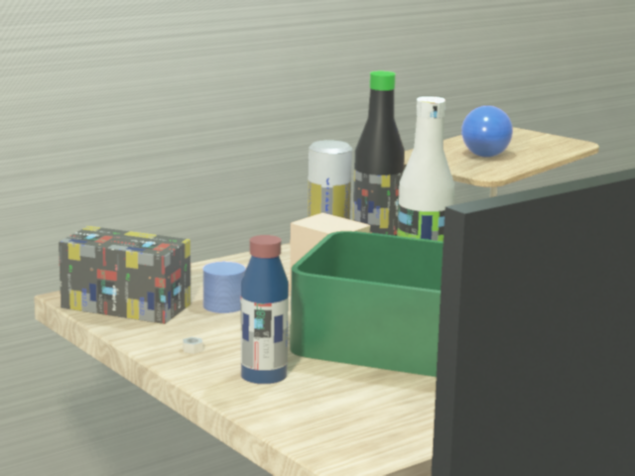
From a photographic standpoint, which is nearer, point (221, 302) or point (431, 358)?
point (431, 358)

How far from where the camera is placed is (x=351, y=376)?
134.5cm

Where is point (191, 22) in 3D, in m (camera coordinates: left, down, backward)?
(0.181, -0.311, -1.989)

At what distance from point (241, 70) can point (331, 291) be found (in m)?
0.78

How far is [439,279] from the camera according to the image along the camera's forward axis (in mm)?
1484

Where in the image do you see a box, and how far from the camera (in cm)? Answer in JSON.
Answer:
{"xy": [125, 274], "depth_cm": 146.5}

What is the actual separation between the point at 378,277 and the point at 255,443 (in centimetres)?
34.2

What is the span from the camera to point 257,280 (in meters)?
1.29

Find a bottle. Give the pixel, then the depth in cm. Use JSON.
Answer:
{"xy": [379, 160], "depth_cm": 162.2}

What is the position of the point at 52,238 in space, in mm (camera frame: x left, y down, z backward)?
(373, 1, -1939)

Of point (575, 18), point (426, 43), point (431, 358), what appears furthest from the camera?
point (575, 18)

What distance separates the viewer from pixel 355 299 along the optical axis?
1.35m

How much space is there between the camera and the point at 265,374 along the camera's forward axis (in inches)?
51.89

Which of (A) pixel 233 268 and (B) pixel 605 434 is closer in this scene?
(B) pixel 605 434

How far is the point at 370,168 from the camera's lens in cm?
162.7

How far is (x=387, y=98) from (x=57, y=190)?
0.55 metres

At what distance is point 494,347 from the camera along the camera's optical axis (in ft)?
3.24

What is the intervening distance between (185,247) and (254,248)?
0.21 metres

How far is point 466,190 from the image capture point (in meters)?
2.42
